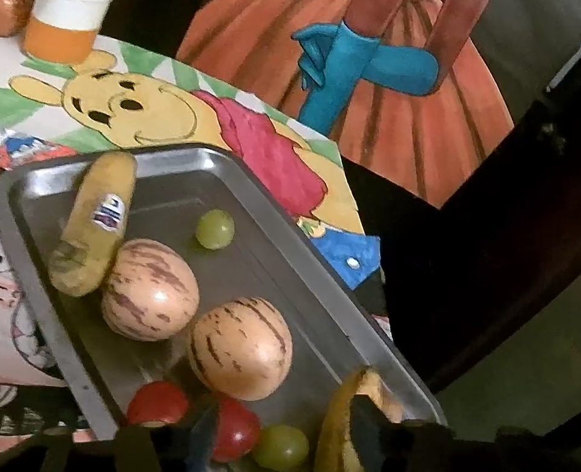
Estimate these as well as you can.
distance from the spot at (296, 148) to the grape at (280, 448) is roughly 36 cm
The estimated distance from the spot at (137, 33) to the spot at (83, 88) is 34 cm.
The distance between the lens and the grape at (280, 448) is 19 cm.
The distance between the lens and the spot at (188, 231) is 29 cm.
The distance from the camera to the spot at (460, 82) is 71 cm.
The range from the camera to the spot at (219, 262) is 28 cm.
Relative to the camera, the spot at (220, 62) sits at a depth of 69 cm.
